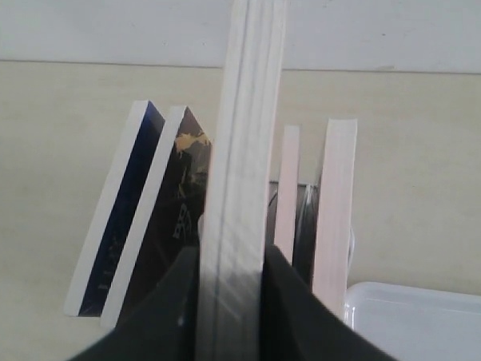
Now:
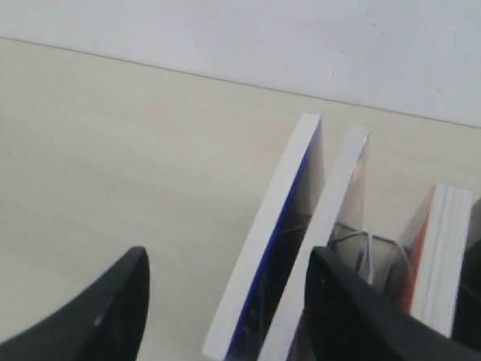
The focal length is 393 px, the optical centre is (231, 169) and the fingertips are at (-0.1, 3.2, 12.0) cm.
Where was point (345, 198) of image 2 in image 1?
[169, 164]
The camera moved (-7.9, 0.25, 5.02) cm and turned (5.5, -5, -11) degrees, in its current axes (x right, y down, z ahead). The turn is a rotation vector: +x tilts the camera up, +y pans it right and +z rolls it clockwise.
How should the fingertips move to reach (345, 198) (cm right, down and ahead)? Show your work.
Match in image 1: (169, 164)
Lens distortion: small
With the camera's turn undone = (169, 164) rotated by (-5.5, 5, 11) degrees = (202, 193)
Shift in x = 202 - 345 = -143 px
Pixels from centre = 202 - 231 = -29 px
Depth = (focal length × move right - pixels from centre × move ahead) / shift = (393 × (-7.9) - (-29) × 5.02) / (-143) = (-3104.7 - (-145.58)) / (-143) = -2959.12 / (-143) = 20.7 cm
Right of the camera = (x - centre x) × depth / focal length = (345 - 231) × 20.7 / 393 = 6.0 cm
Down from the camera = (y - centre y) × depth / focal length = (198 - 169) × 20.7 / 393 = 1.5 cm
From the fingertips = (right, down, depth) - fingertips = (6.0, 1.5, 20.7) - (-0.1, 3.2, 12.0) = (6.1, -1.7, 8.7) cm
Between the fingers? no
